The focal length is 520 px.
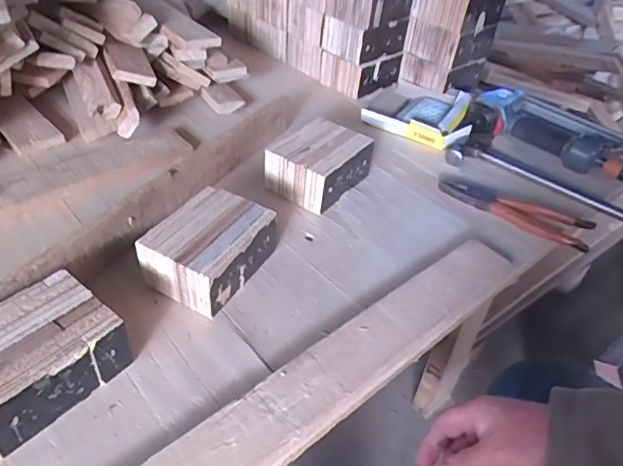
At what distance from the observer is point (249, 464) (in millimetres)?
397

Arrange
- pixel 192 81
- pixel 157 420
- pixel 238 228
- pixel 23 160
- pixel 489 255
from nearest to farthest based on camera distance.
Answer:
pixel 157 420 < pixel 238 228 < pixel 489 255 < pixel 23 160 < pixel 192 81

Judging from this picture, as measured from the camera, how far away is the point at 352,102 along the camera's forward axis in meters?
0.886

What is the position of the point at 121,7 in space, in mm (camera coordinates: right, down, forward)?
(-261, -311, 713)

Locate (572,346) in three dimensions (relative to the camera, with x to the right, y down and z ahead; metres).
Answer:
(0.713, 0.312, 1.416)

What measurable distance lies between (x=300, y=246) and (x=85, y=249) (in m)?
0.234

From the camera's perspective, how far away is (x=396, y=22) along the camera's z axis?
33.87 inches

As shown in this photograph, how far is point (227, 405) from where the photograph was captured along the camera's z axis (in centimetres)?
44.0

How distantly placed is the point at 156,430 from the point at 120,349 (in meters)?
0.076

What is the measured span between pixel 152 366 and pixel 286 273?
178mm

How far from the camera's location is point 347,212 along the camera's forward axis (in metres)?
0.661

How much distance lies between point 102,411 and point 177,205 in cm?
26.2

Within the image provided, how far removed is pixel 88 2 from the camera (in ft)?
2.399

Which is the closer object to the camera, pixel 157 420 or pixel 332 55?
pixel 157 420

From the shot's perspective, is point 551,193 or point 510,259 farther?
point 551,193

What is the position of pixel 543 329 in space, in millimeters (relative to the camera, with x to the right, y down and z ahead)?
(626, 260, 1397)

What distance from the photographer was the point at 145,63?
2.502 feet

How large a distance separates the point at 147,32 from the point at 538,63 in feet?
2.712

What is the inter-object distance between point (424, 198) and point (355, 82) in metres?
0.274

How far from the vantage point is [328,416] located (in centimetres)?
43.6

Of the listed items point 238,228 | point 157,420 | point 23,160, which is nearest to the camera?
point 157,420

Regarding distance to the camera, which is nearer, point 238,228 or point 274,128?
point 238,228

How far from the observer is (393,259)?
2.012 ft
